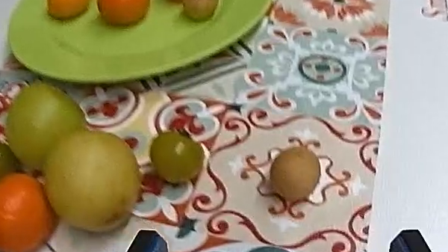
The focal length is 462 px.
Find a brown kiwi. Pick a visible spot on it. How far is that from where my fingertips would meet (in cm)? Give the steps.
Where the fingertips would meet: at (282, 242), depth ≈ 12.9 cm
Brown kiwi: at (294, 173), depth ≈ 22.2 cm
Forward = object depth - fingertip depth = 22.2 - 12.9 = 9.3 cm
Right of the fingertips ≈ 0.6 cm
Down from the fingertips ≈ -0.8 cm
Distance = sqrt(forward^2 + right^2 + down^2) = sqrt(9.3^2 + 0.6^2 + (-0.8)^2) = 9.4 cm
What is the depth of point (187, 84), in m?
0.30
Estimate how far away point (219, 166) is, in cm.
25.0
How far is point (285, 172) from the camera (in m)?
0.22
